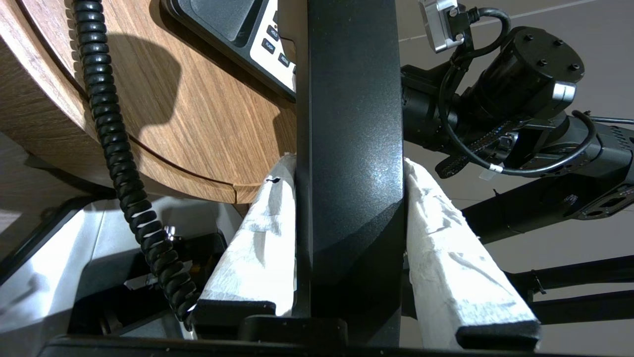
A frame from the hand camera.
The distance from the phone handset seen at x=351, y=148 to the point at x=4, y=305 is 64 centimetres.
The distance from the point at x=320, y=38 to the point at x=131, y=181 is 12 centimetres.
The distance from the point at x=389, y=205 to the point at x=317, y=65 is 4 centimetres.
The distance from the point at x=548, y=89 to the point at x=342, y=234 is 24 centimetres.
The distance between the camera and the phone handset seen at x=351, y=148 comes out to 9 centimetres.
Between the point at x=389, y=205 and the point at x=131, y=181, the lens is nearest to the point at x=389, y=205.
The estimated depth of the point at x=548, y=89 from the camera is 24 centimetres.
